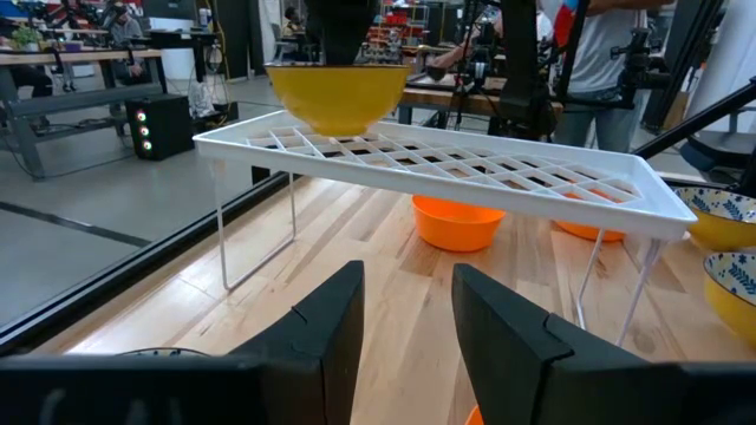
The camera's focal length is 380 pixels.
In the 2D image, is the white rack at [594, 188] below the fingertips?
Nope.

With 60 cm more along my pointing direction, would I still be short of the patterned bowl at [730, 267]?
Nope.

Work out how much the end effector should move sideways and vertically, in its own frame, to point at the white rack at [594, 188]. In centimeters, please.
Right: 14 cm, down: 2 cm.

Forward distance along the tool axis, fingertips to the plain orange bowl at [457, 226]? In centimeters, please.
32 cm.

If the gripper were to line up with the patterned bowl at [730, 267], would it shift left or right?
Right.

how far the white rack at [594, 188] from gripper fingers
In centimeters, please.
23 cm.

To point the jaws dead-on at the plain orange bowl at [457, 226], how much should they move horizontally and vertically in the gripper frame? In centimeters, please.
Right: 8 cm, down: 11 cm.

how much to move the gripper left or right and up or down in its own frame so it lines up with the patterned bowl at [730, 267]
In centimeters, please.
Right: 34 cm, down: 12 cm.

